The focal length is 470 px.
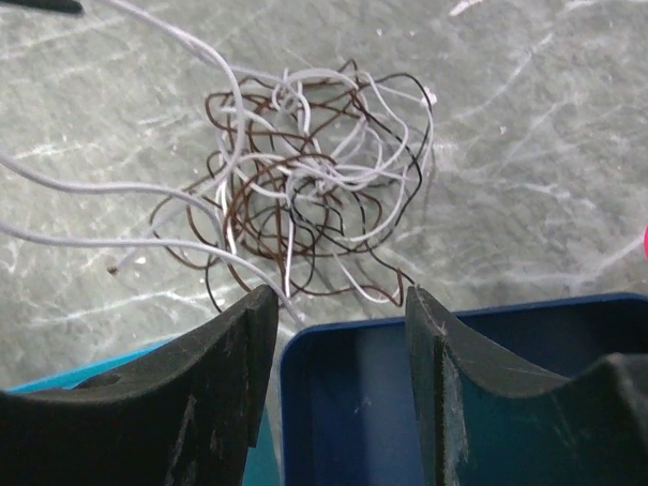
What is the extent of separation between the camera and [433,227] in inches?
11.07

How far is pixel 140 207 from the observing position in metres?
0.338

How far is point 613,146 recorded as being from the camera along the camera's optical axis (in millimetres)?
264

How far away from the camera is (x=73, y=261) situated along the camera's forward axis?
0.342 metres

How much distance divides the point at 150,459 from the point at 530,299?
24.1cm

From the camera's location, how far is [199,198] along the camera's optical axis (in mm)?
328

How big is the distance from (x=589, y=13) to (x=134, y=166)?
329mm

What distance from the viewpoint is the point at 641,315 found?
0.672 feet

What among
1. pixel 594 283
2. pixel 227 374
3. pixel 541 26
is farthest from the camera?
pixel 541 26

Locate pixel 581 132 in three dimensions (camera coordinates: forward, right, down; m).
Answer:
(0.270, 0.157, -0.068)

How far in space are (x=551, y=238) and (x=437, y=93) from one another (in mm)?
118

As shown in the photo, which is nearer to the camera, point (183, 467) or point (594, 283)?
point (183, 467)

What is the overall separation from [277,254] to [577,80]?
219 millimetres

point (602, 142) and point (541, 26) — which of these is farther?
point (541, 26)

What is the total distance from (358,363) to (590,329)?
0.427 ft

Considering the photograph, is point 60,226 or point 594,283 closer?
point 594,283

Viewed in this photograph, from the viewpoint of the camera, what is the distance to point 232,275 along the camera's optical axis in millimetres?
308

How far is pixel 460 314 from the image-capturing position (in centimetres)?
21.9

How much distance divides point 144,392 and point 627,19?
34.6cm

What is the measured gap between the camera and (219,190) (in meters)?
0.325

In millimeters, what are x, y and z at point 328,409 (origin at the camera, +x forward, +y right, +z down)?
(271, 3, 97)

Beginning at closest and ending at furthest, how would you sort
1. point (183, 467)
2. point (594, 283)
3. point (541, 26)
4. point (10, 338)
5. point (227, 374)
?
point (183, 467), point (227, 374), point (594, 283), point (541, 26), point (10, 338)

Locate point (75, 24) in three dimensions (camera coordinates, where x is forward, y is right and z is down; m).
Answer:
(0.396, -0.205, -0.181)
